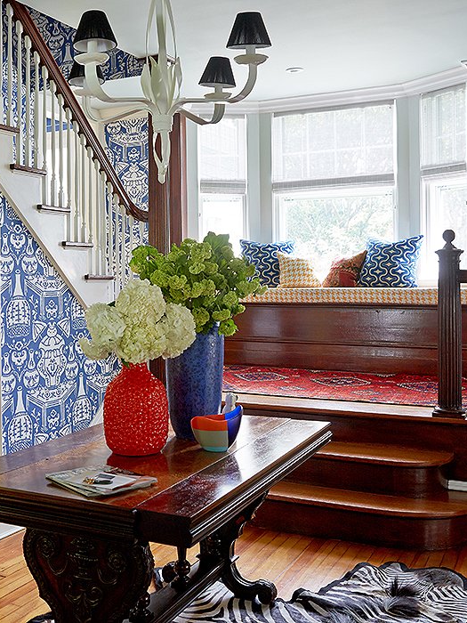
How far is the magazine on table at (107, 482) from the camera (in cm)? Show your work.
Edge pixels: (44, 478), (156, 481)
Real span ≈ 28.5 cm
Span in pixels = √((156 − 44)² + (481 − 478)²) = 112 px
Focal length ≈ 770 px
Distance from the camera = focal length × real span ÷ span in pixels = 770 × 28.5 ÷ 112 = 195.9 cm
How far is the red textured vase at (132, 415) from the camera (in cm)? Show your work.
Edge pixels: (135, 364), (135, 457)
Real span ≈ 27.3 cm
Span in pixels = 457 − 364 = 93 px
Distance from the camera = focal length × real span ÷ span in pixels = 770 × 27.3 ÷ 93 = 226.0 cm
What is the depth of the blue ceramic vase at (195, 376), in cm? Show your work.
Edge pixels: (196, 337), (193, 437)
Real span ≈ 32.7 cm
Span in pixels = √((196 − 193)² + (437 − 337)²) = 100 px
Distance from the camera = focal length × real span ÷ span in pixels = 770 × 32.7 ÷ 100 = 251.8 cm
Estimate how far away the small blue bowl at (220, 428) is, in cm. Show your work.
Edge pixels: (191, 425), (240, 425)
Real span ≈ 14.9 cm
Span in pixels = 240 − 191 = 49 px
Distance from the camera = focal length × real span ÷ span in pixels = 770 × 14.9 ÷ 49 = 234.1 cm
